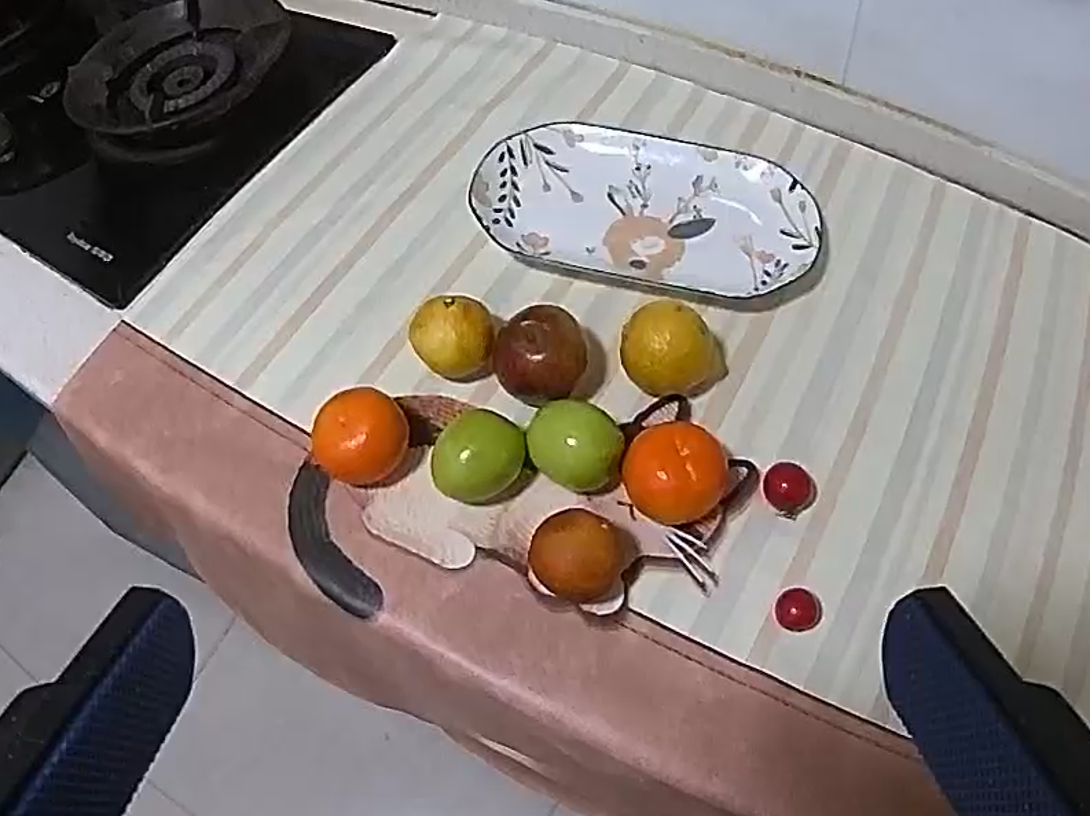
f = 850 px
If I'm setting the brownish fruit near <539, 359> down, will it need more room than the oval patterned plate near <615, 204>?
No
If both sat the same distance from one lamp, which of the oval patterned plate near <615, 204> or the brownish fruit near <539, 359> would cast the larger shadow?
The oval patterned plate
